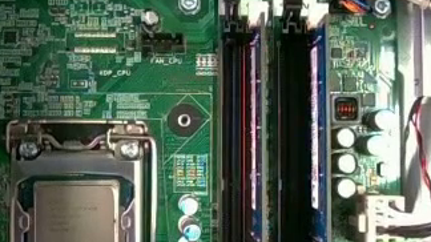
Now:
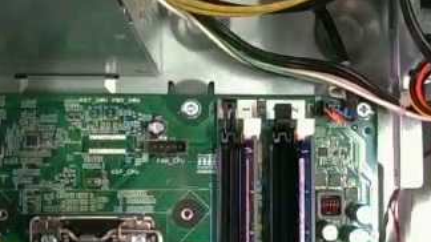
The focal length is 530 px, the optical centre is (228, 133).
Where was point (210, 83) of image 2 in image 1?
out of view
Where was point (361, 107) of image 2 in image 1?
[379, 2]
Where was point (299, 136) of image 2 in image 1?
[311, 24]
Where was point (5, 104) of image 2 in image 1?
out of view
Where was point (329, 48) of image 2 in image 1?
out of view
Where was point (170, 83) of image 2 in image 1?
out of view
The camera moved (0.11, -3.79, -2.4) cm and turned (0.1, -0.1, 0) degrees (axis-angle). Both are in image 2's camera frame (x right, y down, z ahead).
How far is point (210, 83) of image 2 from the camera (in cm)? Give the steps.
Same point in image 1: out of view, so can't triangulate
Depth by eye ~ 23.0 cm
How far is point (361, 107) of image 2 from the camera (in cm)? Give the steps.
Same point in image 1: (379, 2)
Lens distortion: small
Without the rotation = (379, 2) rotated by (-0.1, 0.1, 0) degrees = (380, 3)
Disparity in y = 3 - 107 = -104 px
Pixels from centre = 3 - 133 = -130 px
Depth = (focal length * move down - pixels from centre * move ahead) / disparity = (530 * (-3.79) - (-130) * (-2.4)) / (-104) = (-2008.7 - 312) / (-104) = -2320.7 / (-104) = 22.3 cm
